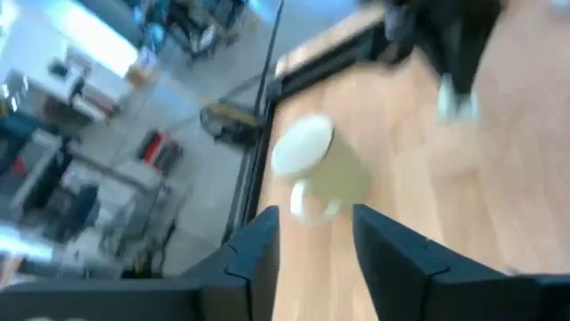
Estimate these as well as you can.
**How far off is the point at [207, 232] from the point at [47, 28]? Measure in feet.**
13.5

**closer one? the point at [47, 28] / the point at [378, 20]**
point at [378, 20]

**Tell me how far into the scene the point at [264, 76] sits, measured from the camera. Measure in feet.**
9.3

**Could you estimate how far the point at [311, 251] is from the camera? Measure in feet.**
1.3

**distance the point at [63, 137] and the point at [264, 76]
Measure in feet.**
5.9

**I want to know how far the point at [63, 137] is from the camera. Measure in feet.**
7.7

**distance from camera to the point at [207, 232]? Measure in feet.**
6.8

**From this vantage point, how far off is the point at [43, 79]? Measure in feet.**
13.4

